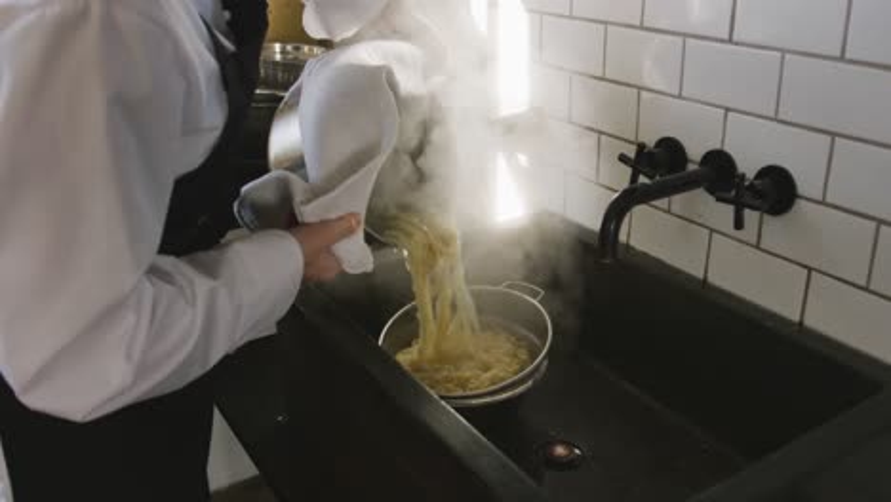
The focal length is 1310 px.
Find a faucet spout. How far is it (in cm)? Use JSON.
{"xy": [653, 194], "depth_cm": 171.9}
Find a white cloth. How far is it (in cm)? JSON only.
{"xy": [351, 137], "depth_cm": 156.6}
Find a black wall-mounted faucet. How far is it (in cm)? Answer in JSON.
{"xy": [684, 181], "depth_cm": 174.4}
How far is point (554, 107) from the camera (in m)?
2.098
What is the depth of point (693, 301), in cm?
184.3
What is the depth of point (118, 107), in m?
1.350
